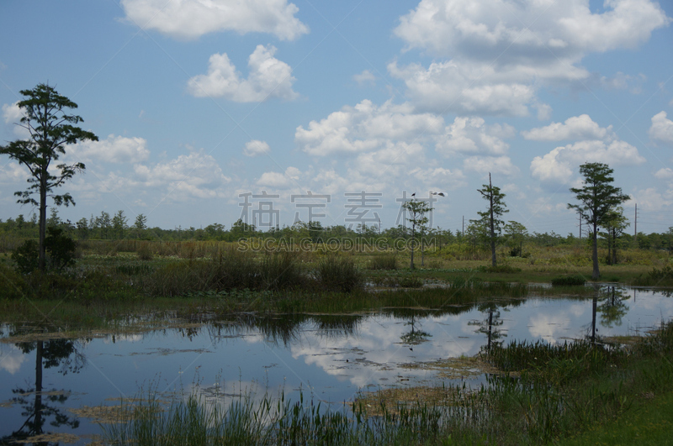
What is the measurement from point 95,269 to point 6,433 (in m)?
15.3

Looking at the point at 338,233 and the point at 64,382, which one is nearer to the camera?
the point at 64,382

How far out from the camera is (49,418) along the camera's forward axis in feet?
21.3

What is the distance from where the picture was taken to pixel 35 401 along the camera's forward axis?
7113 millimetres

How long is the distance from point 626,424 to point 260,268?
15.9 meters

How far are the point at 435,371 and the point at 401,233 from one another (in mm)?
55404

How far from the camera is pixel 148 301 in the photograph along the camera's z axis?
16062mm

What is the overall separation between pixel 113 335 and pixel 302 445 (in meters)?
7.59

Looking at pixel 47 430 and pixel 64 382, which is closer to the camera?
pixel 47 430

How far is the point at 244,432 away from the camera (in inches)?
218

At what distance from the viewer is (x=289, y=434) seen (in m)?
5.89

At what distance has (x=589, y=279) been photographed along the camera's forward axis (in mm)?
30188

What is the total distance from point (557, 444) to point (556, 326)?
33.8ft

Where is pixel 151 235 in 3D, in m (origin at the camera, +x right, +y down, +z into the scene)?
(-27.63, 1.88, 71.44)

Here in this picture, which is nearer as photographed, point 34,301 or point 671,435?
point 671,435

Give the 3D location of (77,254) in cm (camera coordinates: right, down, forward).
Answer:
(-1658, 205, 3075)

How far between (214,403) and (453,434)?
3309 mm

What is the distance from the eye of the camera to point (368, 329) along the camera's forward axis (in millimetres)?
13750

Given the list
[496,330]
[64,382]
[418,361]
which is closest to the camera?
[64,382]

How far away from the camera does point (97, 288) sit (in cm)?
1641

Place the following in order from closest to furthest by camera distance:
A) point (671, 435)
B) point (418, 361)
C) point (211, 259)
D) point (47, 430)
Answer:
point (671, 435)
point (47, 430)
point (418, 361)
point (211, 259)

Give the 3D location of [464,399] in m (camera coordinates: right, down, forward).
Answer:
(1.90, 2.61, 7.10)

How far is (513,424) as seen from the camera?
6.14 metres
